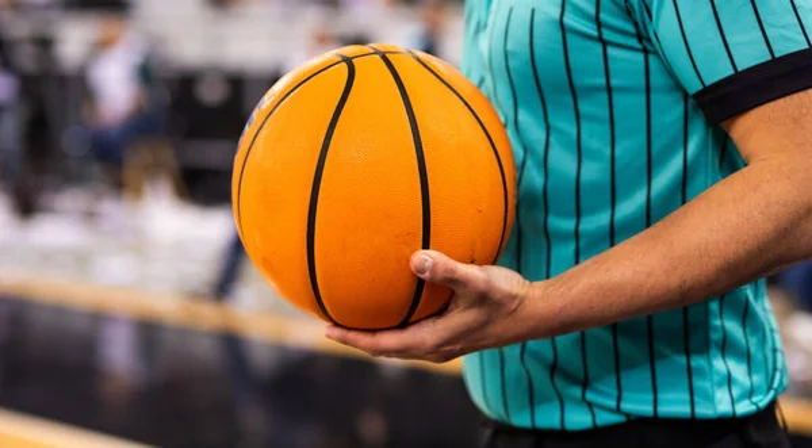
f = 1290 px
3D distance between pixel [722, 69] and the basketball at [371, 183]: 29.1 centimeters
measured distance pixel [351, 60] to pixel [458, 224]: 18.6 centimeters
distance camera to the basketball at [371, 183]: 105.7 centimeters
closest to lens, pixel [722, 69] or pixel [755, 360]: pixel [722, 69]
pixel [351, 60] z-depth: 114.1 centimeters
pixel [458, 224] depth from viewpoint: 106.8 centimeters
